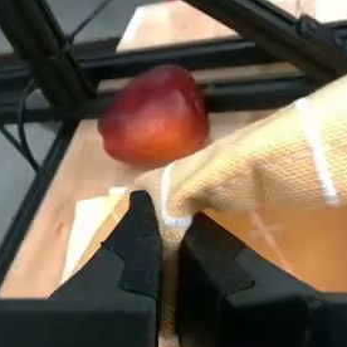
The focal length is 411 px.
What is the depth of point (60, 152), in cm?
36.4
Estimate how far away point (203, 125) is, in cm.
28.9
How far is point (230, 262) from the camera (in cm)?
6.8
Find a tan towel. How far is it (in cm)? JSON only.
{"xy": [175, 185], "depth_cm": 9.7}
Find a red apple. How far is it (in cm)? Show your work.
Location: (155, 113)
Edges: (102, 140), (203, 98)
Size in pixels = sqrt((203 - 102)**2 + (140 - 98)**2) = 109 px
Physical size ~ 7.6 cm
Distance = focal length * physical size / size in pixels = 411 * 7.6 / 109 = 28.7 cm
